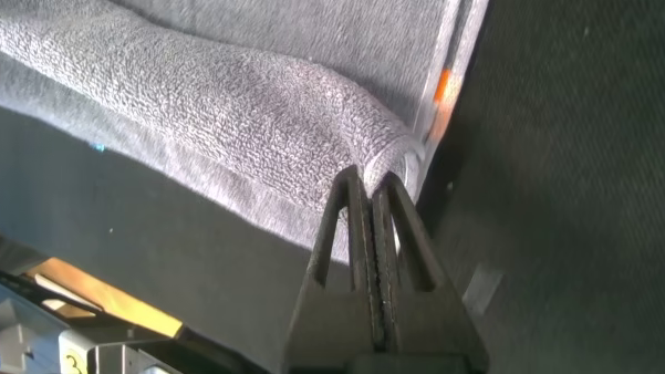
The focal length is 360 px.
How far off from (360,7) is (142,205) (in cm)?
24.8

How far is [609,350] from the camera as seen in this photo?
0.186 m

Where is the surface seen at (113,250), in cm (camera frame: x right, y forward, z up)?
(-21.9, 35.7, -6.4)

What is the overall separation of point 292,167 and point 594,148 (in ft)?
0.447

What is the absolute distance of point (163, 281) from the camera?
339mm

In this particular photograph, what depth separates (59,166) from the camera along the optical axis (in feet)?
1.133

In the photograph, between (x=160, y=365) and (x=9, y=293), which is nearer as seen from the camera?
(x=160, y=365)

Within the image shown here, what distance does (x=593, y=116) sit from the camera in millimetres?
154

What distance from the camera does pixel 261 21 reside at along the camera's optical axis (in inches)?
7.56

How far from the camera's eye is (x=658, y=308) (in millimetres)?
169

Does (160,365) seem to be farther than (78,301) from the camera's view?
No

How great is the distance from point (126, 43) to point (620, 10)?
9.50 inches

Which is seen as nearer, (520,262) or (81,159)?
(520,262)

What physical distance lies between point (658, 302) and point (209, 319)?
320 mm

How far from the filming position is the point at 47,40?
0.716ft

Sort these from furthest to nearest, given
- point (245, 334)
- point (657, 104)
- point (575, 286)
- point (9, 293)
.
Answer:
1. point (9, 293)
2. point (245, 334)
3. point (575, 286)
4. point (657, 104)

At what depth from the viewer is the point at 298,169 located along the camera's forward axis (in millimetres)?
170

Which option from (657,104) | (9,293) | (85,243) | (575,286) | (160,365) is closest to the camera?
(657,104)

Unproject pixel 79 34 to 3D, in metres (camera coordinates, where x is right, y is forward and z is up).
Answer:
(-0.151, 0.215, 0.091)

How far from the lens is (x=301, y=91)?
17.9 cm

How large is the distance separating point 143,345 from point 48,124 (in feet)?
0.936

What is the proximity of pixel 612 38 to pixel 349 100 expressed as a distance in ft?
0.357

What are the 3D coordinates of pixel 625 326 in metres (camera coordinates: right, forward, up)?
(0.150, 0.179, -0.071)
